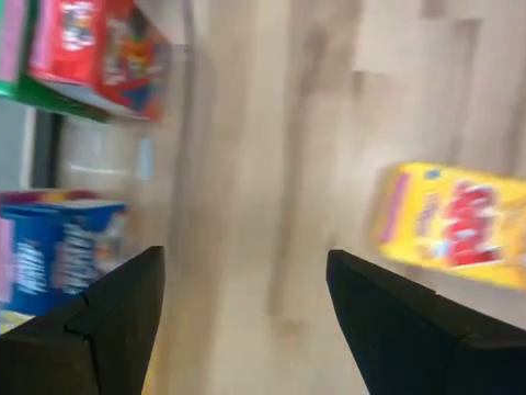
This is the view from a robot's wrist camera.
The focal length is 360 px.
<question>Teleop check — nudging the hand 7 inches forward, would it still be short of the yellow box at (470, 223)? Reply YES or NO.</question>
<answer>NO.</answer>
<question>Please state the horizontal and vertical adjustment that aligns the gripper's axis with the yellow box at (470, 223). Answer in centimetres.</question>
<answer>16.8 centimetres right and 4.3 centimetres down.</answer>
